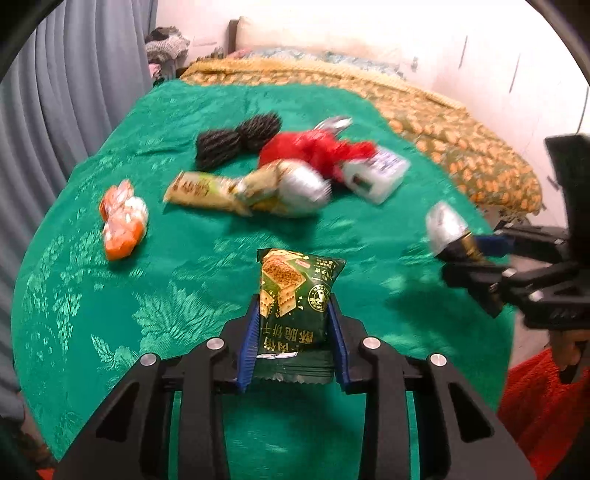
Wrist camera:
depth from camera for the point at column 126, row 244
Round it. About 0.14 metres.
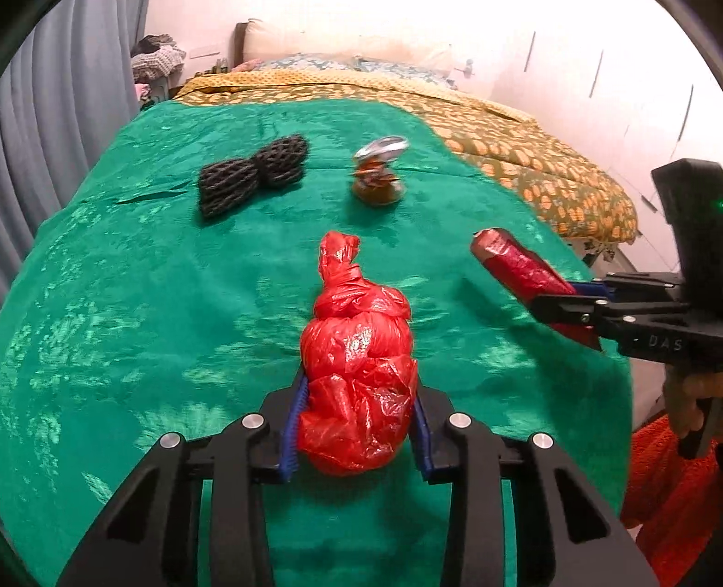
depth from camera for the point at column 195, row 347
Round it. About 0.14 metres.
